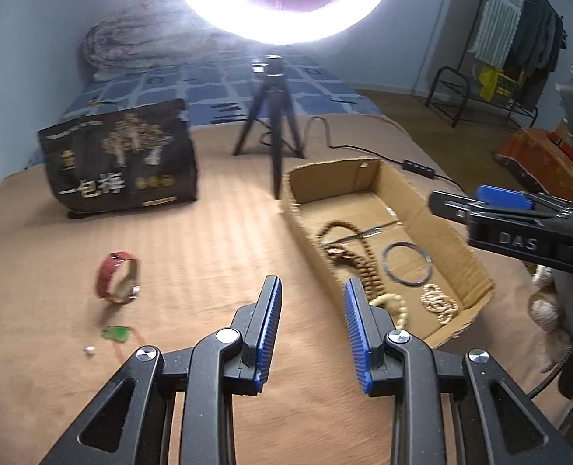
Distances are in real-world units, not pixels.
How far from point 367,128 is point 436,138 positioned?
1.076 m

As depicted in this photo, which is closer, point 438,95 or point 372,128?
point 372,128

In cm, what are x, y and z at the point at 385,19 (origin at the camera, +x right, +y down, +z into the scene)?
(62.9, -142.7, 129.2)

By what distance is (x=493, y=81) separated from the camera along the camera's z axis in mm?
1342

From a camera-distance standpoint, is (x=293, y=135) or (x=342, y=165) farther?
(x=293, y=135)

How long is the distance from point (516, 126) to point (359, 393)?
3.283 meters

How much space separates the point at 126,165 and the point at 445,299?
445mm

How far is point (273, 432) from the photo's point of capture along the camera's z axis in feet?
0.647

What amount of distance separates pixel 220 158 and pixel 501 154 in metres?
1.698

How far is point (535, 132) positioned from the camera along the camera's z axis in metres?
1.053

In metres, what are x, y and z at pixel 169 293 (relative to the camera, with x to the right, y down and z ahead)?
(-0.133, 0.070, 0.280)

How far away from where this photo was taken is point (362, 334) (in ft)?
0.262

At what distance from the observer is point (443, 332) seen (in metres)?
0.236

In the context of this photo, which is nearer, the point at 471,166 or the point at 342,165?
the point at 342,165

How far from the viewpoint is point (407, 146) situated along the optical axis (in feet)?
1.823

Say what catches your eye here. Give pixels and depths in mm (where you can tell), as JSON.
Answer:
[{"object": "red cord", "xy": [118, 334]}, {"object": "red watch", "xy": [118, 278]}, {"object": "tiny white bead", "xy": [89, 349]}, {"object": "black snack bag", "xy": [121, 168], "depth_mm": 309}, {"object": "box", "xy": [305, 220]}]

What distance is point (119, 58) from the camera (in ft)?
2.338

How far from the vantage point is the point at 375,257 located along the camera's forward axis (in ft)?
1.089
